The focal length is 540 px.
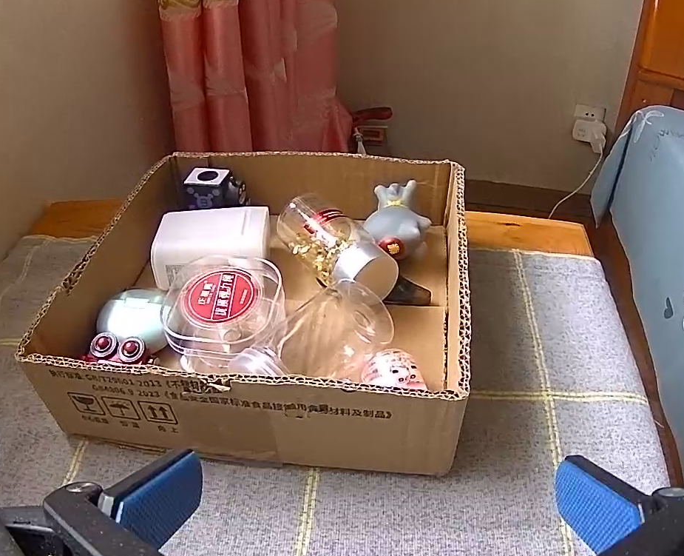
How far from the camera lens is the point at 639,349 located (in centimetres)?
98.0

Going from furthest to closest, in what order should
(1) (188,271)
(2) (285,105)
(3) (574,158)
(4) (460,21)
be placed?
(3) (574,158) > (4) (460,21) > (2) (285,105) > (1) (188,271)

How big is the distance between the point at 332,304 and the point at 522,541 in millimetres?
200

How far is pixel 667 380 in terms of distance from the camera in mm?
824

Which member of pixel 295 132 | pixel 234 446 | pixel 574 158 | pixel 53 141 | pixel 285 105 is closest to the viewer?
pixel 234 446

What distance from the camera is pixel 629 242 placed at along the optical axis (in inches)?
42.26

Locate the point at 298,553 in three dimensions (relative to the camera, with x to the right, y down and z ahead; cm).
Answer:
(-2.5, 14.4, 26.4)

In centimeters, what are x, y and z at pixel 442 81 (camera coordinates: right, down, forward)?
(24.8, -50.6, 133.2)

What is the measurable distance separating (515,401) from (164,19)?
63.7 centimetres

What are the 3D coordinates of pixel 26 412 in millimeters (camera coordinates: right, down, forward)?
(-219, 86, 327)

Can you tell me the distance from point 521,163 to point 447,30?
42.6 centimetres

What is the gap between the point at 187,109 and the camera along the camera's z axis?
0.740 m

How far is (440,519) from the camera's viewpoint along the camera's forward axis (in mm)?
277

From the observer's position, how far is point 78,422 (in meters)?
0.301

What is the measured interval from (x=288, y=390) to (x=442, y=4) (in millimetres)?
1220

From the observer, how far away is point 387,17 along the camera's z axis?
49.14 inches

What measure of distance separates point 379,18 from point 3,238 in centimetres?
106.8

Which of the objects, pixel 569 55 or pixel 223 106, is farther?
pixel 569 55

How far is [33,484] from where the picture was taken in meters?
0.290

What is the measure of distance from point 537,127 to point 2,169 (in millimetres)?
1278

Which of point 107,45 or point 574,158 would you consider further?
point 574,158

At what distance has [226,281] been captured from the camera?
343 millimetres

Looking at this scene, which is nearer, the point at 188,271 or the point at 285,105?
the point at 188,271
